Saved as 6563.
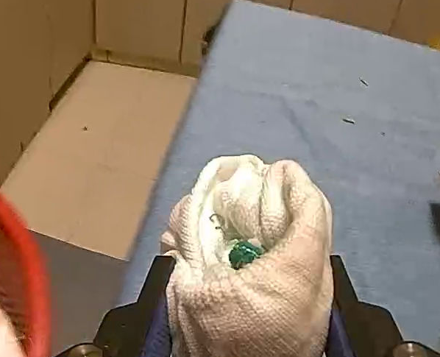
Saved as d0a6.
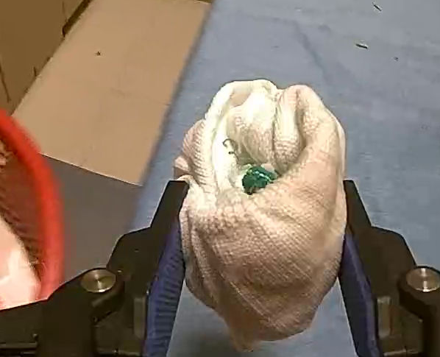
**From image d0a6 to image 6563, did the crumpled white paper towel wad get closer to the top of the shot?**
no

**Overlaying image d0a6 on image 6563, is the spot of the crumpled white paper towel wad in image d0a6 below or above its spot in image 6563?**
above

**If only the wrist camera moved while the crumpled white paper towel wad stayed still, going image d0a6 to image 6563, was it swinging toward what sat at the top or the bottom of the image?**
the top

